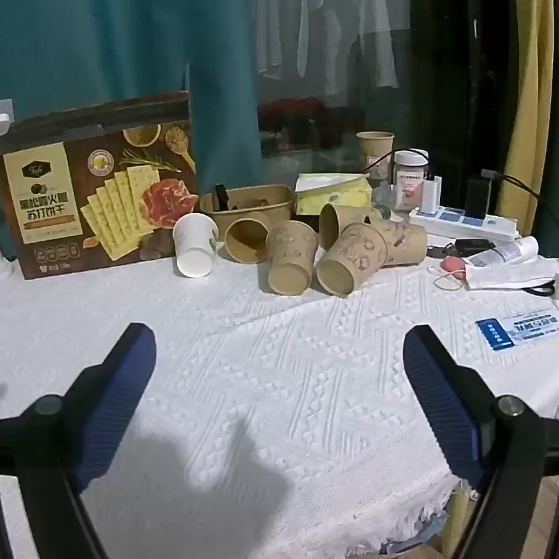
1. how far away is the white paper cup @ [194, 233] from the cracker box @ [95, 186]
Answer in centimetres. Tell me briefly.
Straight line: 17.6 centimetres.
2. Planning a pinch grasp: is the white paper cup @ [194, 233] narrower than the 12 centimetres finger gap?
yes
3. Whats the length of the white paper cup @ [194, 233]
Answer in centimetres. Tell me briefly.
Roughly 10.2 centimetres.
